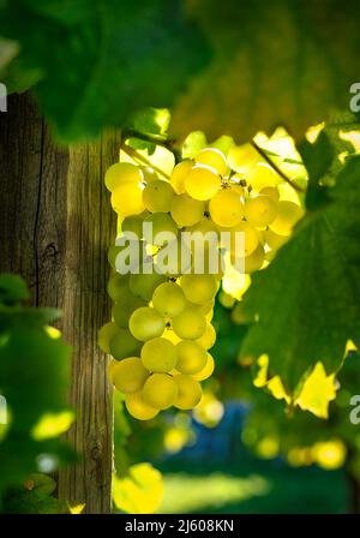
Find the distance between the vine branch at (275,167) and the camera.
672 mm
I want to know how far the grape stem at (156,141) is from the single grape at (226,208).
80 mm
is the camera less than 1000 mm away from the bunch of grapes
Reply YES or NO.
YES
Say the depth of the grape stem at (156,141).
676 mm
